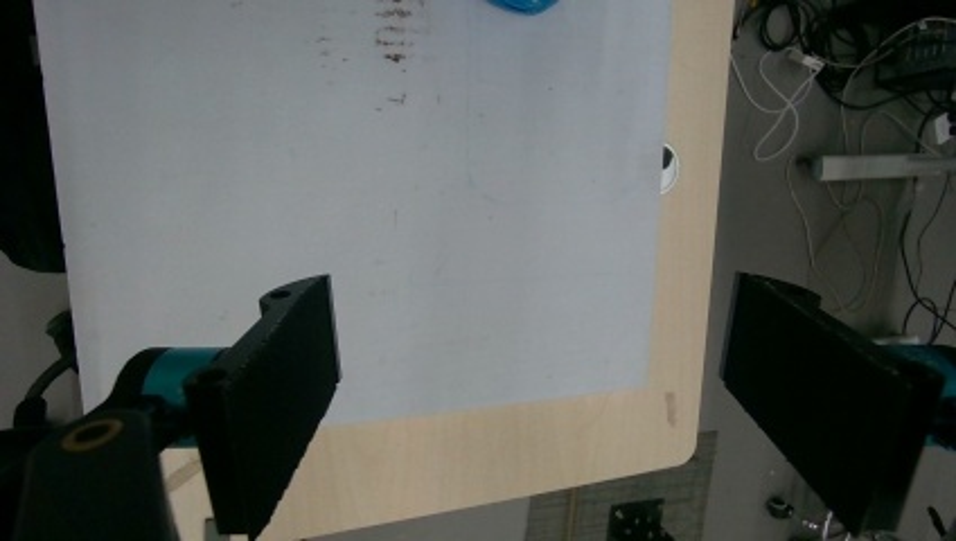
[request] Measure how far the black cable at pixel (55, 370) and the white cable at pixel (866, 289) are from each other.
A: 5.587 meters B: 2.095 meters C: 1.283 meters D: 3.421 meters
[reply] B
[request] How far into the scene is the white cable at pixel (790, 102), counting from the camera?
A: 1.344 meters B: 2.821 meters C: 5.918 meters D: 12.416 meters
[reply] A
